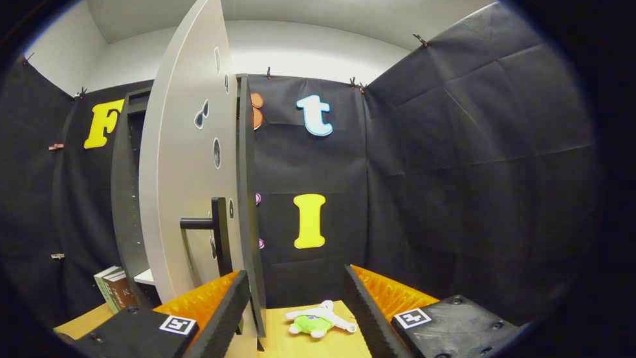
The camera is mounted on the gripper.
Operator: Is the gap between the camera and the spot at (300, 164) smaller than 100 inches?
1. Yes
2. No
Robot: 1
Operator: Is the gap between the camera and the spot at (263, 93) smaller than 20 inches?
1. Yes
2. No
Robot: 2
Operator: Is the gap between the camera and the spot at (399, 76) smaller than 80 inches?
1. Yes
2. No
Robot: 1
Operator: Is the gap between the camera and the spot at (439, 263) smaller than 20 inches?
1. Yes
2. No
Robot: 2
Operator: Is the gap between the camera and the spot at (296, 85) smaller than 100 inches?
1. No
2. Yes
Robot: 2
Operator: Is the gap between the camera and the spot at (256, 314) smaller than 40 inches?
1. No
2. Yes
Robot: 2
